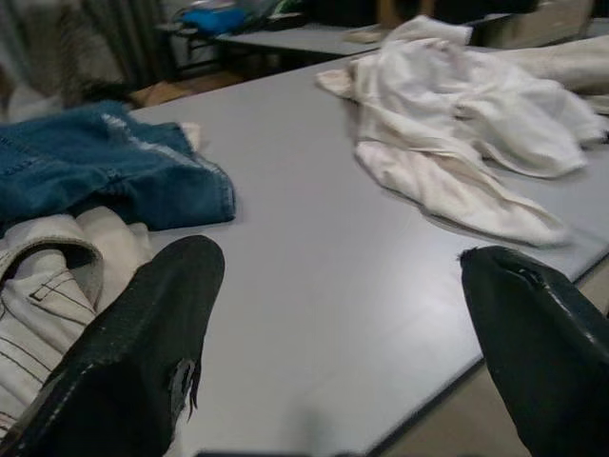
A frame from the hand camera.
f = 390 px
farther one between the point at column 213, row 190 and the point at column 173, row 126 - The point at column 173, row 126
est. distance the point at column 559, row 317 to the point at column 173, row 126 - 487 millimetres
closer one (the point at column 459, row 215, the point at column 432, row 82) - The point at column 459, row 215
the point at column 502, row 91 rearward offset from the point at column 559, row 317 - 350 millimetres
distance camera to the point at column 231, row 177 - 438 millimetres
